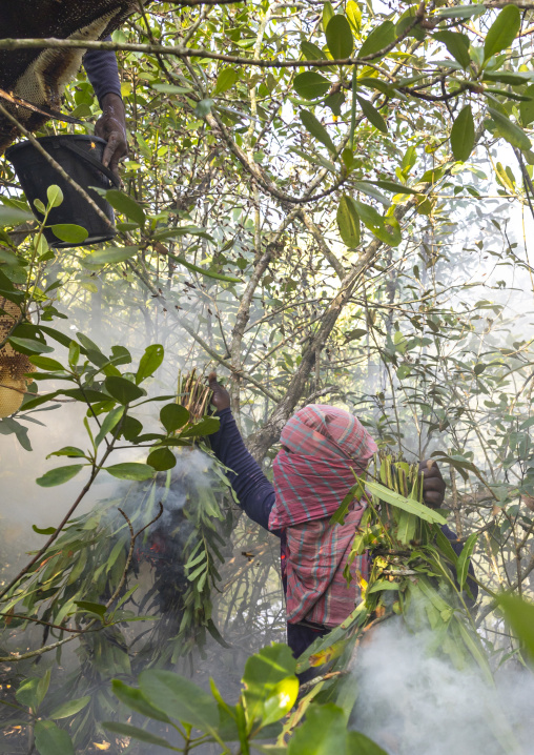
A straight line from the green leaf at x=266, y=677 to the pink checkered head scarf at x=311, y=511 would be 4.1 feet long.
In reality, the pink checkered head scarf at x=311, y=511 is 0.9 feet wide.
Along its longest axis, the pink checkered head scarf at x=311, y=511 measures 2.1 feet.
